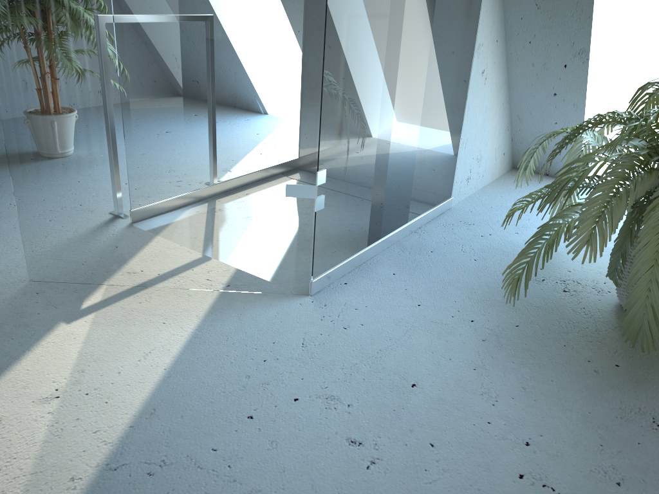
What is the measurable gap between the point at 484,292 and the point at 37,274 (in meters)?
1.63

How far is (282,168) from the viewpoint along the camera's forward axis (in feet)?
6.12

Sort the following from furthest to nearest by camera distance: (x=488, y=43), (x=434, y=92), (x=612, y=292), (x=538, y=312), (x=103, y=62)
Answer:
1. (x=488, y=43)
2. (x=434, y=92)
3. (x=612, y=292)
4. (x=538, y=312)
5. (x=103, y=62)

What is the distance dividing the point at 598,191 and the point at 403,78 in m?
0.84

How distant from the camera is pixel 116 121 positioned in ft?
5.91

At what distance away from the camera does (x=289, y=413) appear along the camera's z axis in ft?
4.91

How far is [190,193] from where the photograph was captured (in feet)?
6.24

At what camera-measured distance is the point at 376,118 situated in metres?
2.09

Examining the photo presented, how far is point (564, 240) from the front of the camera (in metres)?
1.73

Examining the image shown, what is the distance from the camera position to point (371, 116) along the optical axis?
206 cm

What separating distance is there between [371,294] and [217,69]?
3.09 feet

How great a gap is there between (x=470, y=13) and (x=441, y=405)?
1.77m

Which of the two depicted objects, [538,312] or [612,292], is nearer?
[538,312]

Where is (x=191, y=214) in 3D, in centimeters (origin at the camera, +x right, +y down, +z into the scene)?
(-47, -11, 193)

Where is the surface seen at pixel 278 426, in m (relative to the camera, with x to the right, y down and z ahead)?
(-0.13, 0.46, 1.45)

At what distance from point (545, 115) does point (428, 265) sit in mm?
1469

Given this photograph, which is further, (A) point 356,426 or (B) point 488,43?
(B) point 488,43

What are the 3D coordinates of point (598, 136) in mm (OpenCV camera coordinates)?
(1008, -417, 2142)

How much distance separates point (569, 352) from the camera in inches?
72.1

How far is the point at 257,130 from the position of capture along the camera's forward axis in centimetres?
181

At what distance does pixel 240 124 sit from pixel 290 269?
536 millimetres

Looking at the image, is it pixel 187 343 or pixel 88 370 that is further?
pixel 187 343

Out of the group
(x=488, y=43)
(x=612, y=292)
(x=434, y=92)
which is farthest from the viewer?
(x=488, y=43)
